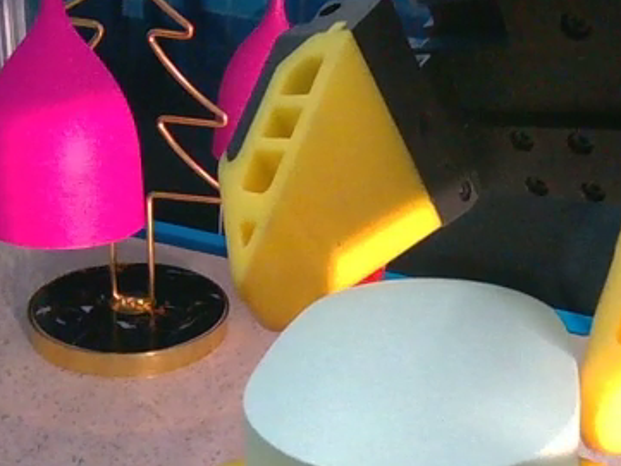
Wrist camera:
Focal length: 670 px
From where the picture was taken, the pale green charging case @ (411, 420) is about 7 cm away.
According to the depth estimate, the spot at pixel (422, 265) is 72 cm from the camera.
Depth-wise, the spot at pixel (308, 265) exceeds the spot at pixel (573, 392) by 7 cm.
